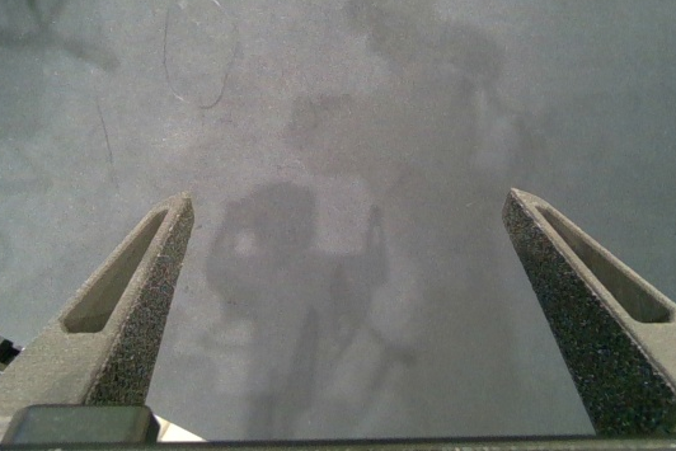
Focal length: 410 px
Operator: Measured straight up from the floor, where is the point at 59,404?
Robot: It's 0.238 m up.
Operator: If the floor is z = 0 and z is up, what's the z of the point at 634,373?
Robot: Its height is 0.234 m.
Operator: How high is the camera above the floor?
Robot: It's 0.300 m up.
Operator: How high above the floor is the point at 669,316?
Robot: It's 0.229 m up.
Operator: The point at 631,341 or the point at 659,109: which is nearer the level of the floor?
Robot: It's the point at 659,109.
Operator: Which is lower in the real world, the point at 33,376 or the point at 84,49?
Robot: It's the point at 84,49.
